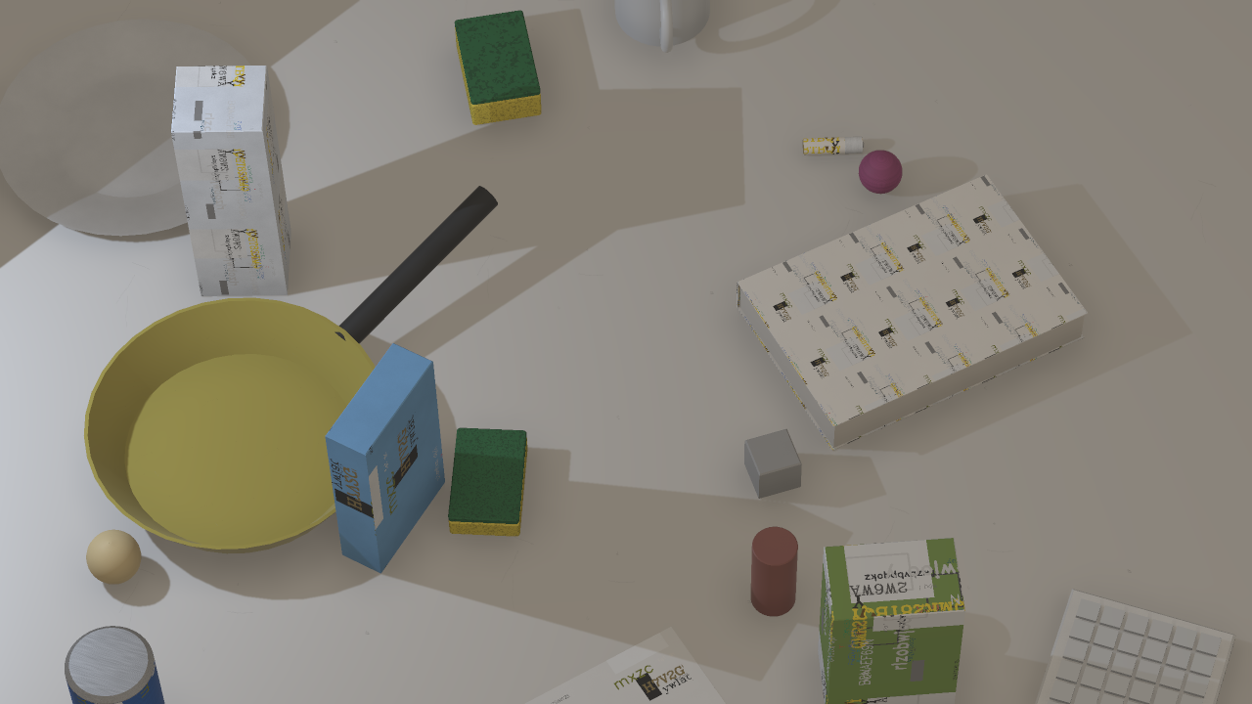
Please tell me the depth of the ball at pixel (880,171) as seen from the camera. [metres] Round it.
Seen from the camera, the ball at pixel (880,171) lies at a depth of 3.1 metres.
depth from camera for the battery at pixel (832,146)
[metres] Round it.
Measured from the camera, the battery at pixel (832,146) is 3.1 metres away.
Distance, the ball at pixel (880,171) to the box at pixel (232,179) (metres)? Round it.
The real-world distance between the ball at pixel (880,171) and the box at pixel (232,179) is approximately 0.5 metres.
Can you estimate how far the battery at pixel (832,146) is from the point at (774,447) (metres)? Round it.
In the real scene, the point at (774,447) and the battery at pixel (832,146) are separated by 0.3 metres, point to point.
